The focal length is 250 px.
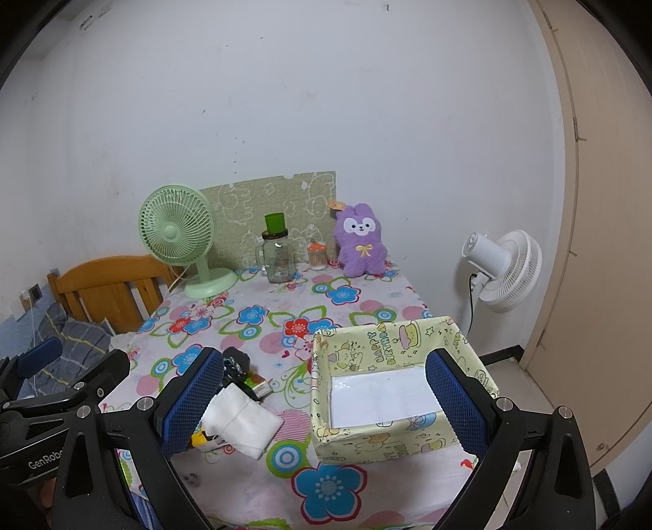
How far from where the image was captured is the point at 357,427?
0.636ft

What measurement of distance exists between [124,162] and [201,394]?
3.147ft

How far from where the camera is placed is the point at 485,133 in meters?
0.639

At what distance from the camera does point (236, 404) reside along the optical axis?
27.9 cm

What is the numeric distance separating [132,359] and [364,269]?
62.7 centimetres

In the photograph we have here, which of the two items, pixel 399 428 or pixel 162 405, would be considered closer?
pixel 162 405

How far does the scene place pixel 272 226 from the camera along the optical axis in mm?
634

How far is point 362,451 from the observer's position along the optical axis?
20.8 centimetres

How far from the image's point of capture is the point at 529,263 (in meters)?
0.546

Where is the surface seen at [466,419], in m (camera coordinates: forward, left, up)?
(0.068, -0.050, -0.049)

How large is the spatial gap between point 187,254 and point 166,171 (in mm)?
352

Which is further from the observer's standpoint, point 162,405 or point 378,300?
point 378,300

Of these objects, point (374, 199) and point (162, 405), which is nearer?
point (162, 405)

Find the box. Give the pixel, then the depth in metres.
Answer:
[391,351], 0.336 metres

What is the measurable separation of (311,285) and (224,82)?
2.251 feet

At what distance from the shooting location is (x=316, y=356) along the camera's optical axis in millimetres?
283

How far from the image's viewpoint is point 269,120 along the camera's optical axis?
24.48 inches

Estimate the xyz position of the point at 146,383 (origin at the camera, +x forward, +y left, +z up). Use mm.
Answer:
(356, 336, -197)
